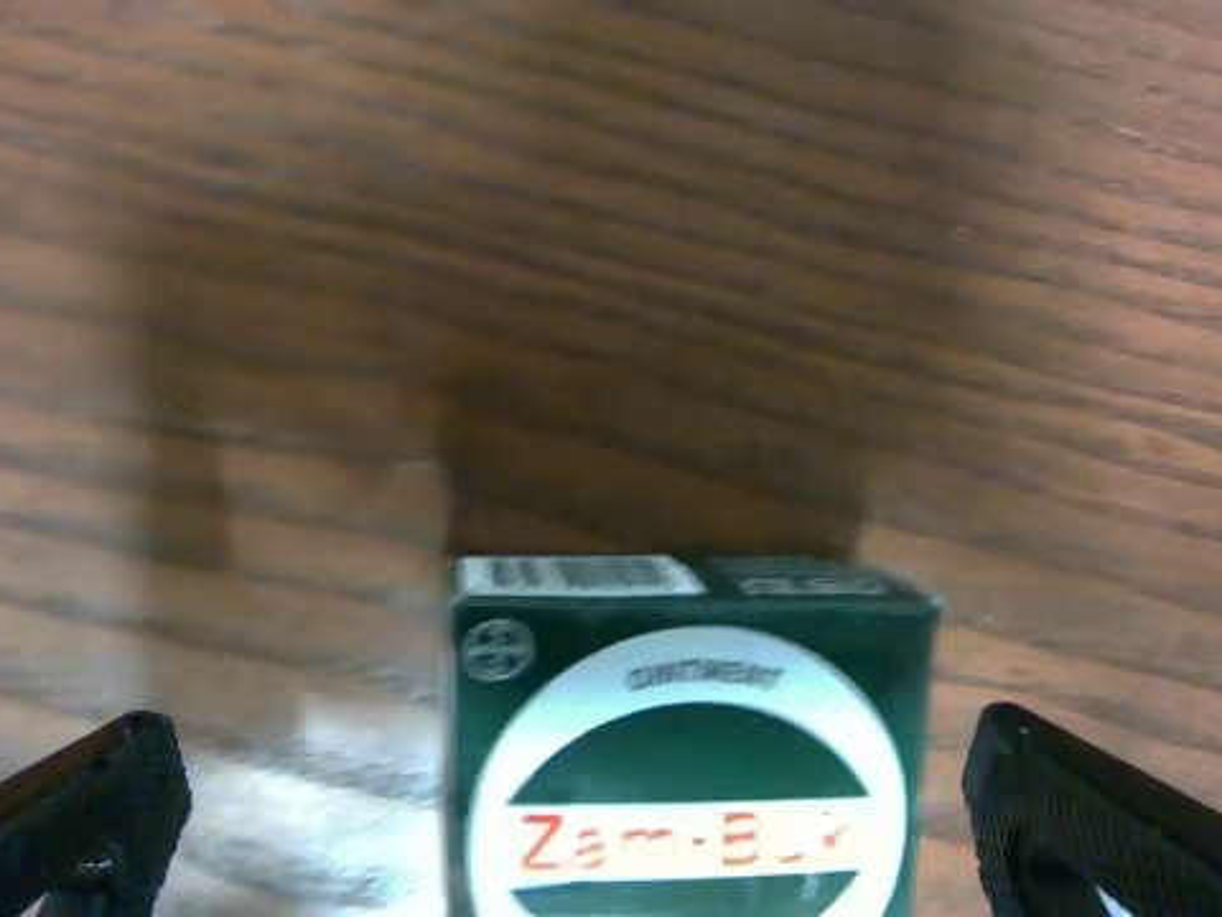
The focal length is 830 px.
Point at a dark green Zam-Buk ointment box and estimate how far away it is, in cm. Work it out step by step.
Location: (693, 691)
Edge pixels: (456, 736), (922, 736)
Size in pixels = 922 - 456 = 466 px
Physical size ~ 6.0 cm
Distance = focal length * physical size / size in pixels = 830 * 6.0 / 466 = 10.7 cm
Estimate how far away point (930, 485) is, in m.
0.134
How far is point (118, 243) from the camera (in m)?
0.118
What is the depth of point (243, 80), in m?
0.117
